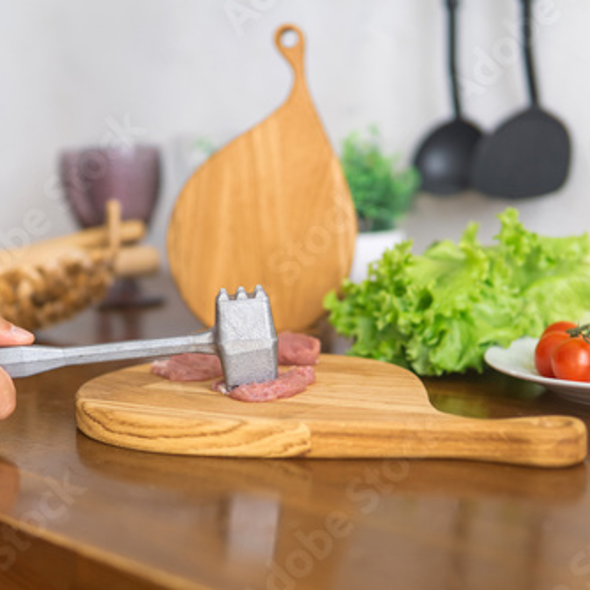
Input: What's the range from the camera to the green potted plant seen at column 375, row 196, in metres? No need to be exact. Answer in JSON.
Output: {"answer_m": 1.59}
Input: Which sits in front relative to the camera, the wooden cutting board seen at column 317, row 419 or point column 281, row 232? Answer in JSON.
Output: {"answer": "wooden cutting board seen at column 317, row 419"}
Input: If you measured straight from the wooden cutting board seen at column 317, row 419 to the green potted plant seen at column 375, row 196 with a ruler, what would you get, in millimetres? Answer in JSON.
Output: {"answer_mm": 670}
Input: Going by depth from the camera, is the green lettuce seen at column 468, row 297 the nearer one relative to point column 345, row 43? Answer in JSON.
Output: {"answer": true}
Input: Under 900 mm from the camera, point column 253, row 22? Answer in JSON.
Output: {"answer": false}
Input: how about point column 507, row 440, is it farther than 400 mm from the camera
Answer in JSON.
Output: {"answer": true}
